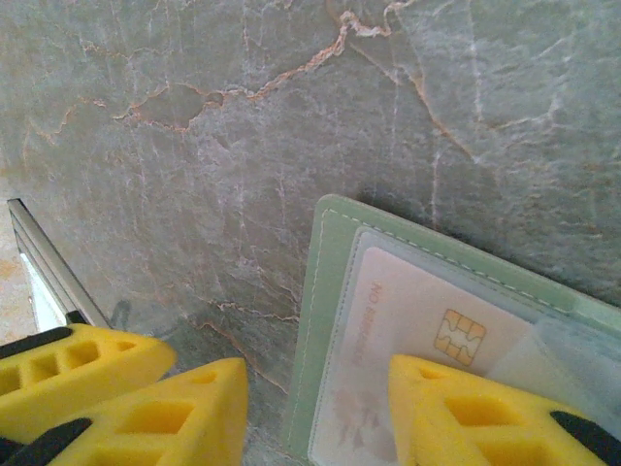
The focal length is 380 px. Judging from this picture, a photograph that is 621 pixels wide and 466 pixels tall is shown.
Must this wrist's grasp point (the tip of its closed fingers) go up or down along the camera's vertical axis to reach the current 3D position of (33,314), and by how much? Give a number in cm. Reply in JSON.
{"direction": "down", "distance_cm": 8.8}

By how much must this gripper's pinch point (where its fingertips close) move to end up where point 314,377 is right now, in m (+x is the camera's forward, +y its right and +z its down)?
(0.025, 0.000, 0.011)

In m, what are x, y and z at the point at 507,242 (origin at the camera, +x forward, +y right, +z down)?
(0.077, 0.039, 0.003)

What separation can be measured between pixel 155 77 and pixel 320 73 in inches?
3.55

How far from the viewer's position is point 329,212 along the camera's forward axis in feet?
0.311

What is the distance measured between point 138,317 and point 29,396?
131 millimetres

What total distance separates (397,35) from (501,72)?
24 mm

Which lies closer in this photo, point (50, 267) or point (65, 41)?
point (65, 41)

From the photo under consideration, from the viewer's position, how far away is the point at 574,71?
6.2 centimetres

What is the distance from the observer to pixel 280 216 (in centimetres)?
12.3

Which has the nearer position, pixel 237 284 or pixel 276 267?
pixel 276 267

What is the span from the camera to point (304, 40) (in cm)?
9.8

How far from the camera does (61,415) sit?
0.421 ft

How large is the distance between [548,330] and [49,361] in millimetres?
155

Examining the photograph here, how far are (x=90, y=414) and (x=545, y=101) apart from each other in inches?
3.83

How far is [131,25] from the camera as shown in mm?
157

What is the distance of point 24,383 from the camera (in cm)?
12.5

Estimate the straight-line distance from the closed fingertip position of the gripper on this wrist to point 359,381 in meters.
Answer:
0.018

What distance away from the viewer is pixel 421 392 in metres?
0.071

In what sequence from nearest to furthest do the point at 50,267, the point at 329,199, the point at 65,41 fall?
the point at 329,199 < the point at 65,41 < the point at 50,267

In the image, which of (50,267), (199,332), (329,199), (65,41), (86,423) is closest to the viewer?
(86,423)

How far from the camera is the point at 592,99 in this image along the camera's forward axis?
0.062m

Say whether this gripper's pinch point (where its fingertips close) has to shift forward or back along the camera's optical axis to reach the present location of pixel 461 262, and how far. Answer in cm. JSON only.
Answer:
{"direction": "back", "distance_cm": 1.7}

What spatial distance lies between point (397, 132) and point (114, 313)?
0.271 meters

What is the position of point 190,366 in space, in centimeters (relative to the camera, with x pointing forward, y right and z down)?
(20.8, -6.8, 7.5)

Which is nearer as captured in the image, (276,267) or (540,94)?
(540,94)

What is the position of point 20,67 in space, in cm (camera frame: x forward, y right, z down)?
(28.4, -22.2, -12.3)
